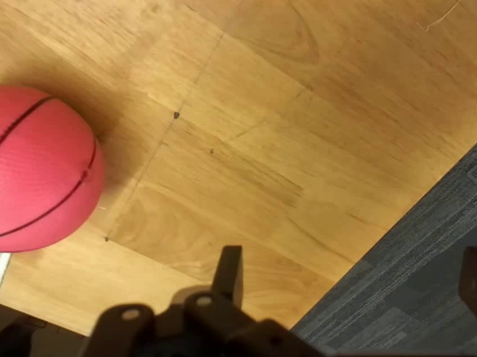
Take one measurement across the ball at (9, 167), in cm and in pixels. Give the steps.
Physical size ≈ 10.8 cm
Opposite edges: (9, 86), (9, 252)
Size in the image = 252 - 86 = 166 px
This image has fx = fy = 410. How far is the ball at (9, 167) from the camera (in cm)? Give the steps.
Depth = focal length * physical size / size in the image = 410 * 10.8 / 166 = 26.7 cm
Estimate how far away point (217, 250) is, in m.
0.417
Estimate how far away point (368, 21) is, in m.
0.304
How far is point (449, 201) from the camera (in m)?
1.469
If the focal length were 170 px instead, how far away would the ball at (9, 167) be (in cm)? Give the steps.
Depth = focal length * physical size / size in the image = 170 * 10.8 / 166 = 11.1 cm
